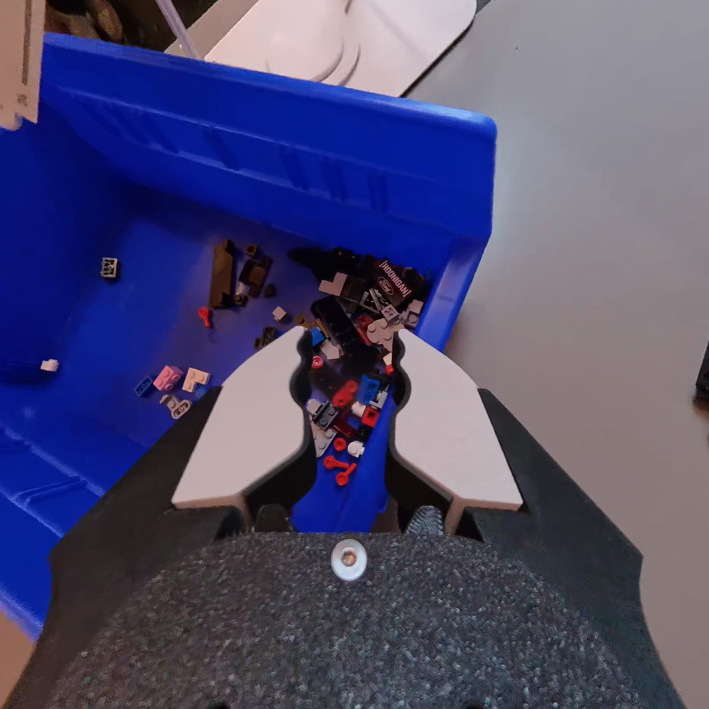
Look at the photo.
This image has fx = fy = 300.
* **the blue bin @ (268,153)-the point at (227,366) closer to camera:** the blue bin @ (268,153)
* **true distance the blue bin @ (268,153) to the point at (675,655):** 32 centimeters
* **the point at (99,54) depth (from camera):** 14 centimeters
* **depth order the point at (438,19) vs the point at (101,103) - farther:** the point at (438,19)
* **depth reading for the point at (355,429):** 19 centimeters
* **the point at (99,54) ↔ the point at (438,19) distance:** 23 centimeters
